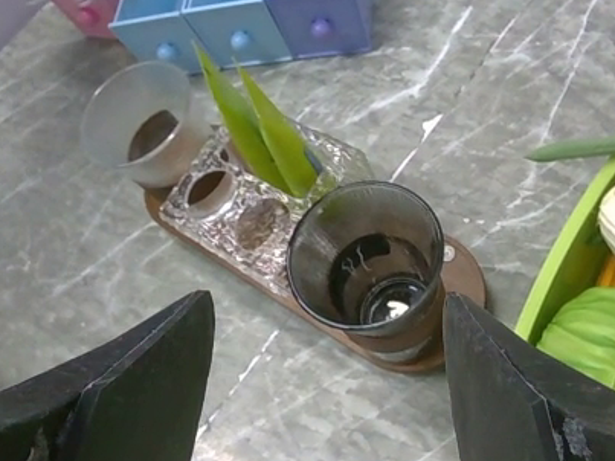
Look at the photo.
What's the depth of point <307, 229> in this frame?
[A] 0.324 metres
[B] 0.170 metres
A

Estimate how far from the lens point <138, 354> is.
[A] 0.030 metres
[B] 0.055 metres
[C] 0.103 metres
C

So how far away from us is point <562, 283> in this picture?
[A] 0.330 metres
[B] 0.519 metres
A

Depth estimate for point <426, 8>, please.
[A] 1.883 metres
[B] 1.236 metres
[C] 0.812 metres
[D] 0.533 metres
D

How far is point <426, 8> to point <307, 388>?
[A] 0.547 metres
[B] 0.865 metres
[C] 0.346 metres
[D] 0.219 metres
C

Is point <307, 388> out past 0.2 metres from the camera?
[A] Yes
[B] No
A

